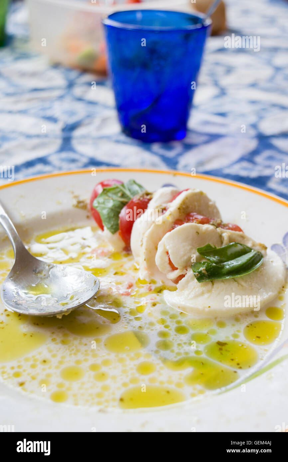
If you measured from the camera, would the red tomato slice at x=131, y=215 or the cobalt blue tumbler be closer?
The red tomato slice
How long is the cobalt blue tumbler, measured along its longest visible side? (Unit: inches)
3.6 in
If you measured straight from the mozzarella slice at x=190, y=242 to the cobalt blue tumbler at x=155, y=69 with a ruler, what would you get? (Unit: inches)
7.0 in
